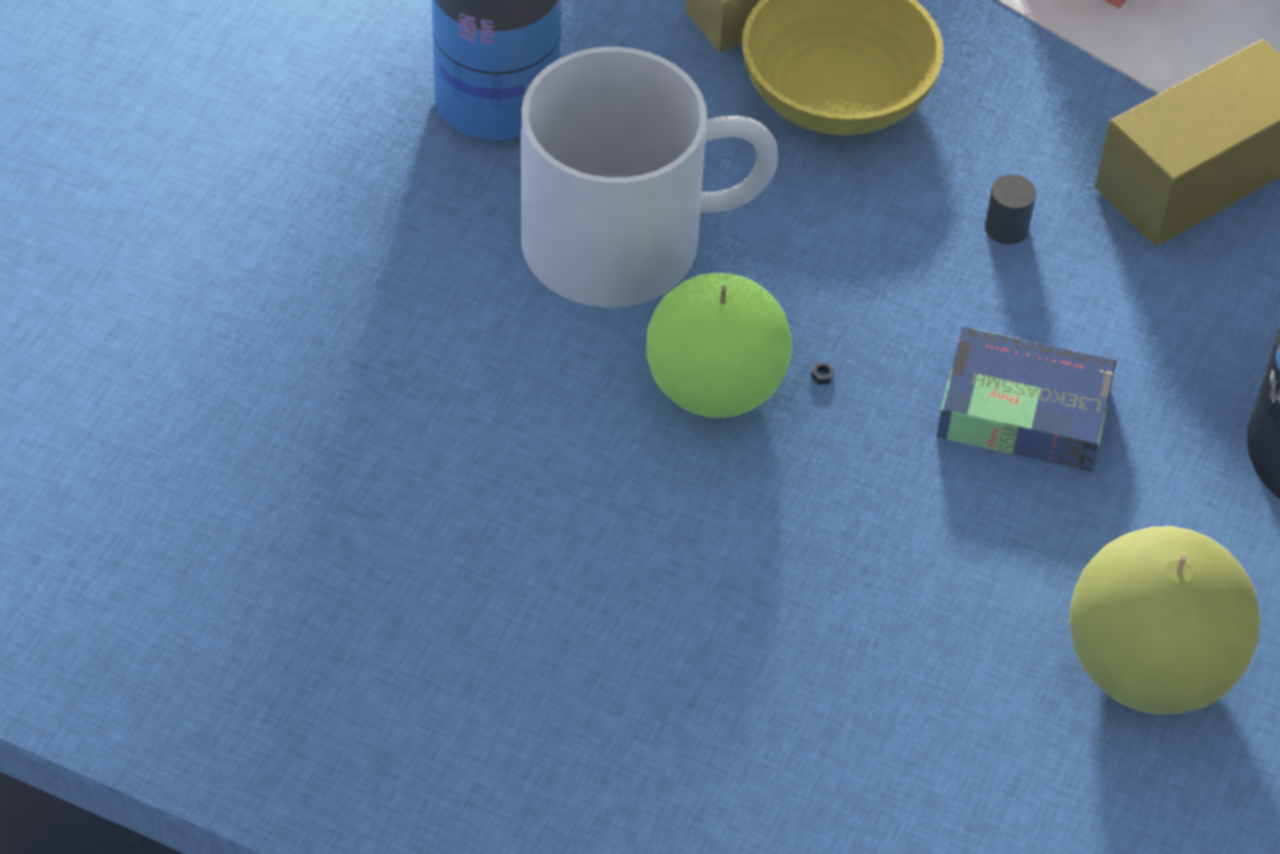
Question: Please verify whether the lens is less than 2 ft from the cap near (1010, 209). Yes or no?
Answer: no

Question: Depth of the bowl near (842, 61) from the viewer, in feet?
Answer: 5.1

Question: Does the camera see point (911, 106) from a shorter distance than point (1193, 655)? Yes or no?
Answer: no

